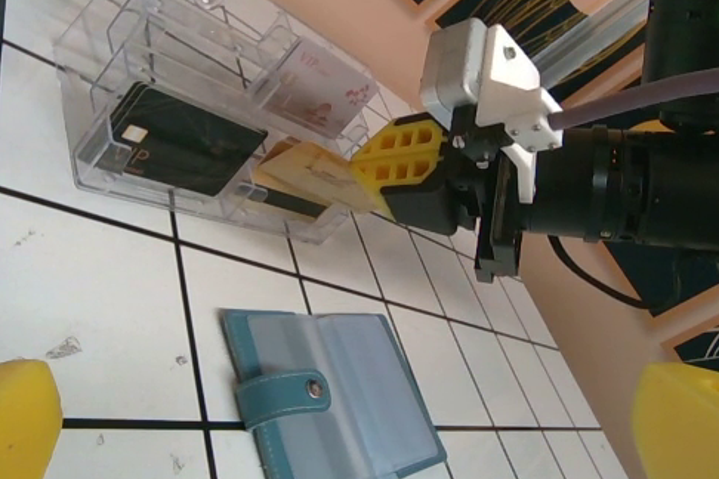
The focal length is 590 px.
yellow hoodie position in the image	yellow hoodie not visible
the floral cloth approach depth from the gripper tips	can't see any floral cloth
pixel of the gold card	(x=308, y=176)
